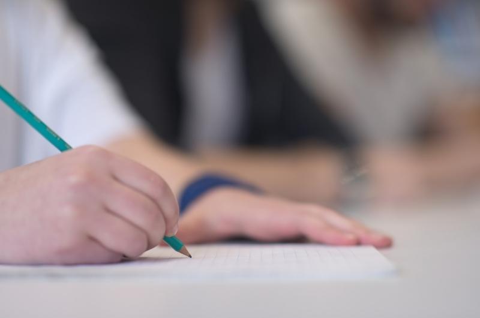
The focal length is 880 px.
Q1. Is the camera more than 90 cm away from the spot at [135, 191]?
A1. no

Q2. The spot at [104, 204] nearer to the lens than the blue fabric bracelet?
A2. yes

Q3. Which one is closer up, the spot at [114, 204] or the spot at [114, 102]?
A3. spot at [114, 204]

